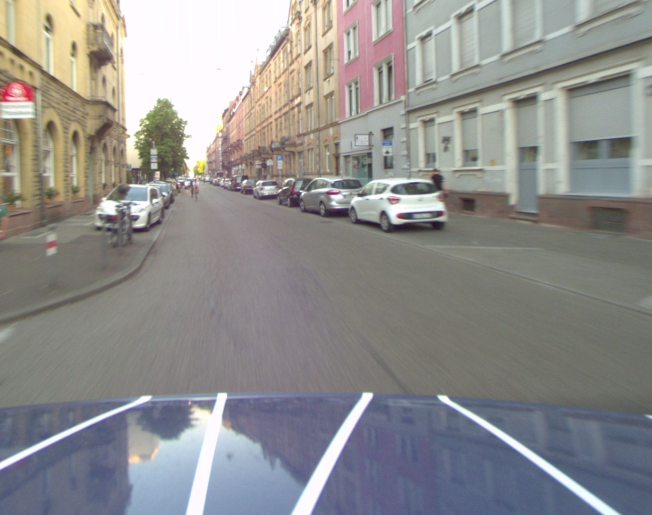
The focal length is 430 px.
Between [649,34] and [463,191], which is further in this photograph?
[463,191]

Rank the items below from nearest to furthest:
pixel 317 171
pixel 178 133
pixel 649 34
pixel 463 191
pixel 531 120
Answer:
1. pixel 649 34
2. pixel 531 120
3. pixel 463 191
4. pixel 317 171
5. pixel 178 133

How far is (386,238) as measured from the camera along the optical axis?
12659mm

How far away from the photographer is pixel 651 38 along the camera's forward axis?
33.7ft

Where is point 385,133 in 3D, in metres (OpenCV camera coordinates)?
(2.85, -6.37, 22.62)

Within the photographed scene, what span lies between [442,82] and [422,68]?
1.93 m

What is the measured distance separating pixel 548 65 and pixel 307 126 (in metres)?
24.4

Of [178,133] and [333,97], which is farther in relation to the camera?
[178,133]

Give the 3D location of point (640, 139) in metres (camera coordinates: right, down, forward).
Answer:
(6.69, -2.74, 11.08)

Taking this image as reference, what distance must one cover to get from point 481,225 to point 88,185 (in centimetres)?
1621

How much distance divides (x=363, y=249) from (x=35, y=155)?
10430 millimetres

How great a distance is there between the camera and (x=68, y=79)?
48.1 ft

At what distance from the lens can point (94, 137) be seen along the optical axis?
1796 centimetres

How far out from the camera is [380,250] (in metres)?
10.6

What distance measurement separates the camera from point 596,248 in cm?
1084

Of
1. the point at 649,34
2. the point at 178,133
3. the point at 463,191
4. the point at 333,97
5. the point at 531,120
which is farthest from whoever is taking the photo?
the point at 178,133

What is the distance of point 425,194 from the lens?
12.7 meters

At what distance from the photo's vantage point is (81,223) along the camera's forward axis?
14.7 metres

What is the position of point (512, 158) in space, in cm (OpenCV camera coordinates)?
(557, -320, 1483)

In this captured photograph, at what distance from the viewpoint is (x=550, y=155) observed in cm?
1344

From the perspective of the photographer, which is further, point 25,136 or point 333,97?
point 333,97

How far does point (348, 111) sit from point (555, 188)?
53.0 feet

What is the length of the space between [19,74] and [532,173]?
51.3 ft
